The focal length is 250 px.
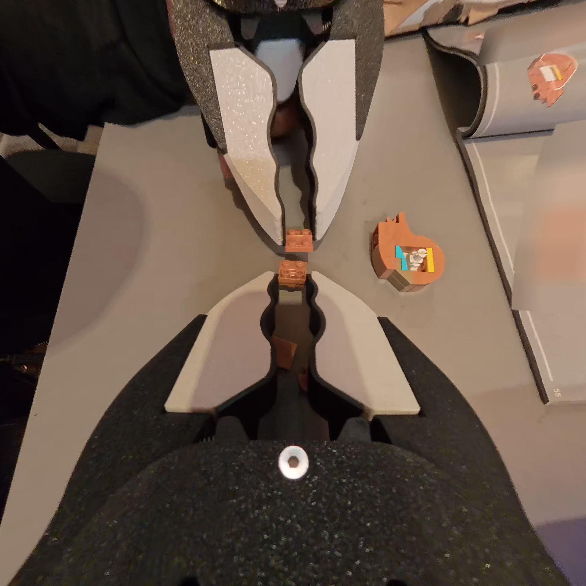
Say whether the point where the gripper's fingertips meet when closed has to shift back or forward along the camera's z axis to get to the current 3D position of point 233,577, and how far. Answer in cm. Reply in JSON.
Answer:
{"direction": "back", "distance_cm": 10.7}

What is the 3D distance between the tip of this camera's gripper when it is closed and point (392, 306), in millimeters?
68

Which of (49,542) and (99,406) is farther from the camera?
(99,406)

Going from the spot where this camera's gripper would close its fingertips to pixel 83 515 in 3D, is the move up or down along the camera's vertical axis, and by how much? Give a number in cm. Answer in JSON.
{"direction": "down", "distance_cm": 5.1}

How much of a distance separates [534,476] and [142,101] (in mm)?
378

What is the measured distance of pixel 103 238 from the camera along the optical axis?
0.191 m

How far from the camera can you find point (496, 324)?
0.489 ft

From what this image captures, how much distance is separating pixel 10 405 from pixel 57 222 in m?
0.163

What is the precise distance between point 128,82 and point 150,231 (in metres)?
0.133

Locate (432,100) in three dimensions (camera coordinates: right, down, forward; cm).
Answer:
(11.9, -16.4, 20.9)

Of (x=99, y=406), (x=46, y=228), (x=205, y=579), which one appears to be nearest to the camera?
(x=205, y=579)

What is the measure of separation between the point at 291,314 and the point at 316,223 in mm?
59

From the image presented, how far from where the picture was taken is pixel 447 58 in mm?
223

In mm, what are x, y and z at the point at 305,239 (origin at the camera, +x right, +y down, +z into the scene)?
(8, -32, 147)

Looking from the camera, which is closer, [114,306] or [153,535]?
[153,535]

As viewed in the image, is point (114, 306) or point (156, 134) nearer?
point (114, 306)

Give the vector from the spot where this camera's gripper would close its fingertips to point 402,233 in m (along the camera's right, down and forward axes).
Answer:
(0.069, -0.027, 0.010)

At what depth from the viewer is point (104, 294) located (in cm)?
17.6

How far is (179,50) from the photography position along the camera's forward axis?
4.27 inches

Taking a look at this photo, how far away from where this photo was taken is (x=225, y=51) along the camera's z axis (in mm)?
110

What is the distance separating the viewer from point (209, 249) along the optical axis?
0.181 metres

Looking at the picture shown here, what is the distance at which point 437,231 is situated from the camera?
0.172 m

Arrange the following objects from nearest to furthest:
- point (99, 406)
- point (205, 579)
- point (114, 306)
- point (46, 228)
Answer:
point (205, 579) → point (99, 406) → point (114, 306) → point (46, 228)

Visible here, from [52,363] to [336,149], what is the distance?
0.221m

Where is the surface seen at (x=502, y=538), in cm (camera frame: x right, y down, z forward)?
(3.7, 4.4, 4.4)

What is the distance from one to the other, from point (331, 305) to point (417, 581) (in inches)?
2.94

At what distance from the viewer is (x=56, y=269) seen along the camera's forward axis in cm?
21.4
